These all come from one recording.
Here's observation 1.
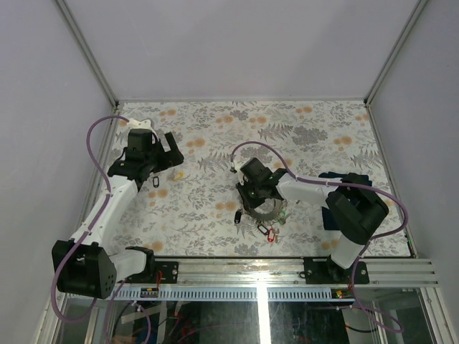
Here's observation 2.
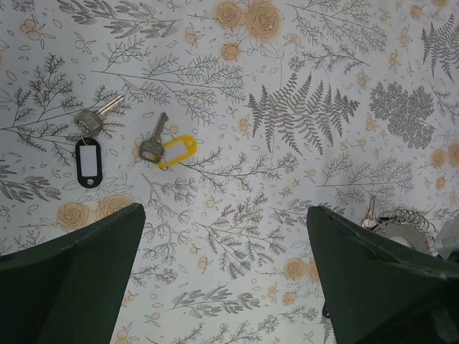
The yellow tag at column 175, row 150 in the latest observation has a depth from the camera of 29.3 cm.
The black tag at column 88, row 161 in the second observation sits 26.5 cm from the camera.
